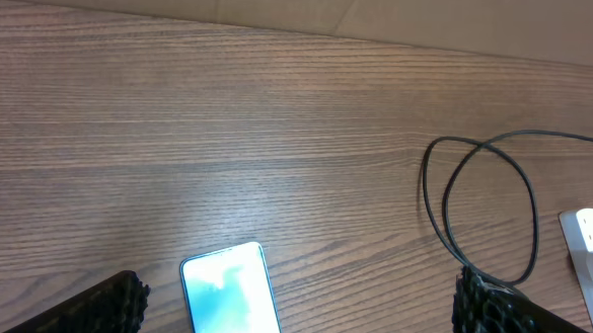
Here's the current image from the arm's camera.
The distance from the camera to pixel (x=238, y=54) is 376 millimeters.
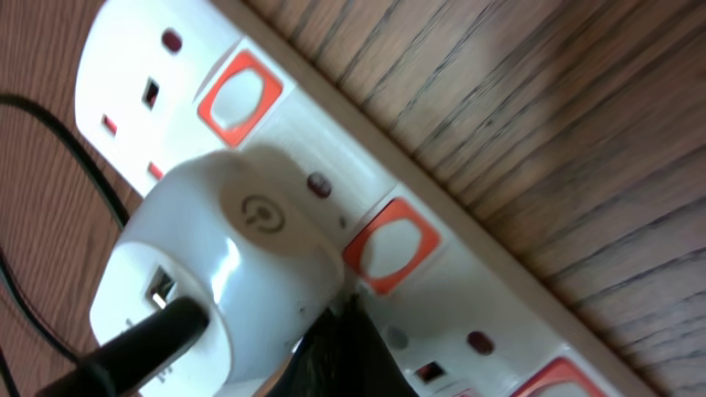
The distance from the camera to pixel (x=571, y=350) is 84 millimeters.
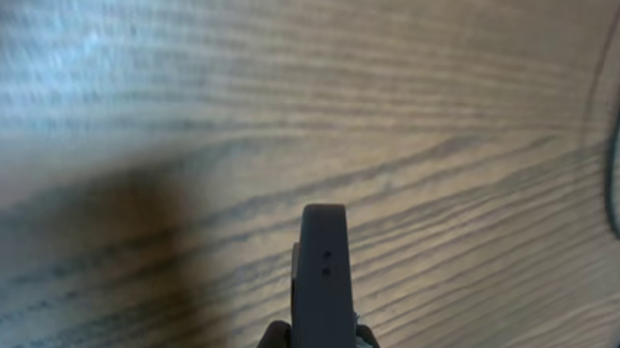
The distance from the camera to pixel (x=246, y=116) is 138 millimeters.
